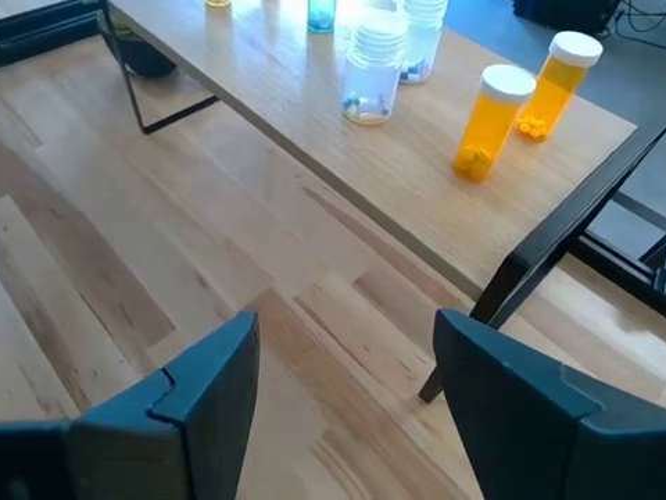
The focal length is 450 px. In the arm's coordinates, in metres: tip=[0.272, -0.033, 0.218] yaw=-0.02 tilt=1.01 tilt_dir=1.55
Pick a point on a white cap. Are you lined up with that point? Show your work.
White cap: at (575, 47)
Going straight down, the gripper lands at: (324, 495)
Error right in the image ≈ 0.136 m
Error up in the image ≈ 0.192 m
Image right, in the arm's axes = (cos(yaw), sin(yaw)) = (cos(-0.02), sin(-0.02)) = (1.000, -0.020)
Image up, in the arm's axes = (-sin(yaw), cos(yaw)) = (0.020, 1.000)
Move = error right × image right + error up × image up = 0.136 × (1.000, -0.020) + 0.192 × (0.020, 1.000) = (0.140, 0.189) m
Target = tip + move = (0.272, -0.033) + (0.140, 0.189) = (0.412, 0.156) m
Length of the move = √(0.140² + 0.189²) = 0.235 m
Lined up (within 0.02 m)? 0.235 ≥ 0.02, so no
